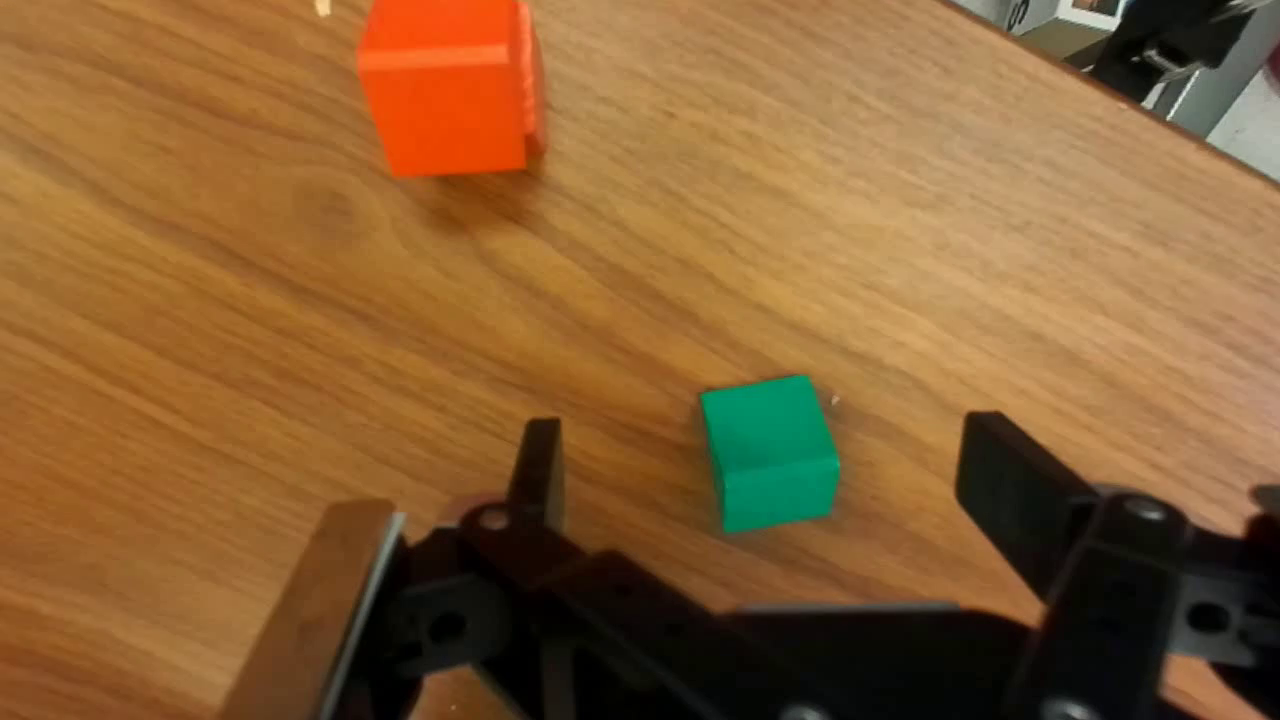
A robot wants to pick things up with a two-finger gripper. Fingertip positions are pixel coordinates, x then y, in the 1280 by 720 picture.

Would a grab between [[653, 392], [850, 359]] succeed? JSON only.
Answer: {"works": false, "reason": "slips"}

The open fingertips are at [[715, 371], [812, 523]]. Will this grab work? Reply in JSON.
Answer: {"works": false, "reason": "slips"}

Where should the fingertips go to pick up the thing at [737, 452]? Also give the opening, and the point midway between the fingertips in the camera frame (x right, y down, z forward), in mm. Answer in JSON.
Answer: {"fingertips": [[668, 471], [862, 433]], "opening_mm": 52, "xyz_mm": [33, 24, 191]}

